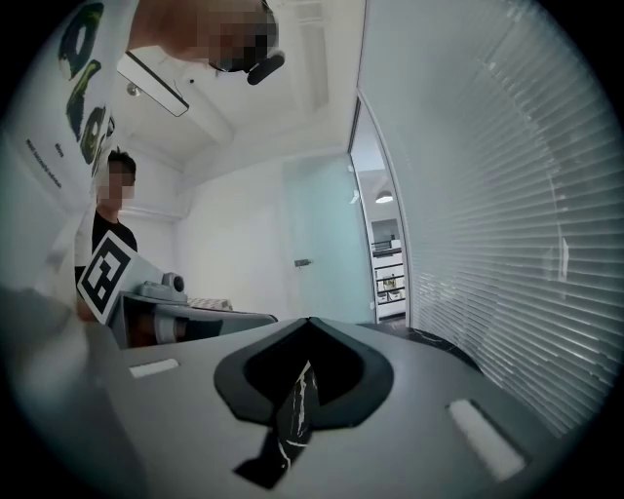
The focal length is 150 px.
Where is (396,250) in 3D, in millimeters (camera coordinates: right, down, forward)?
(1217, 82, 1966)

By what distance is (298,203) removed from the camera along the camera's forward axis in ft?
5.990

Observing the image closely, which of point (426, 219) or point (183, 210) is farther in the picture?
point (183, 210)

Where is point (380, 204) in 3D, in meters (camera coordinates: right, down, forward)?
(1.756, -1.060, 3.514)

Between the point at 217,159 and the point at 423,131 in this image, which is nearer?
the point at 423,131

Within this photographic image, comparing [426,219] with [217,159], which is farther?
[217,159]

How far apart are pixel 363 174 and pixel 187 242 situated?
3065 millimetres

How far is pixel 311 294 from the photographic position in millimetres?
1789

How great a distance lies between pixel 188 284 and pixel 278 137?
9.269 feet

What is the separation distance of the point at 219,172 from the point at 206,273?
1.633 m

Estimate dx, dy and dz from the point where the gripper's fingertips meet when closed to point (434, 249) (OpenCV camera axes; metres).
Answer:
(0.558, -0.032, 0.447)

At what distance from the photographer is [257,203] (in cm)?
189.4

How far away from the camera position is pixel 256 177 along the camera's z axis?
1.917 m

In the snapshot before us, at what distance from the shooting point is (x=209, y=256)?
6.518 ft

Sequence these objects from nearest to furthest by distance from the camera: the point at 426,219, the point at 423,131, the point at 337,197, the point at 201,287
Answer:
the point at 423,131, the point at 426,219, the point at 337,197, the point at 201,287

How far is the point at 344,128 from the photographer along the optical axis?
4.956ft

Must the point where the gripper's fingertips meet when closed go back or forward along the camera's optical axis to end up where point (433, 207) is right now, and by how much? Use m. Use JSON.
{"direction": "forward", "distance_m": 0.413}

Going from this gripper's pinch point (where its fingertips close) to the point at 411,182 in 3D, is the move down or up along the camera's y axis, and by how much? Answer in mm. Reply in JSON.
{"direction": "up", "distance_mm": 373}

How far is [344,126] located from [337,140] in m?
0.384

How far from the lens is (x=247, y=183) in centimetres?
193.4

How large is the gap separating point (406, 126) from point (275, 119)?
2.389m

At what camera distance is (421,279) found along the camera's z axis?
667 mm

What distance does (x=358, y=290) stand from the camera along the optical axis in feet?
5.711

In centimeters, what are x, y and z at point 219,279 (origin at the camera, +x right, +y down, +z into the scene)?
(-138.0, 50.6, 195.8)

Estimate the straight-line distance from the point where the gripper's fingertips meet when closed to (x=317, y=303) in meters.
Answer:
1.809

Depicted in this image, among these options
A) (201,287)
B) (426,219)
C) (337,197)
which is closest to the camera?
(426,219)

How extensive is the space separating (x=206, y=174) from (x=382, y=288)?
343.8 cm
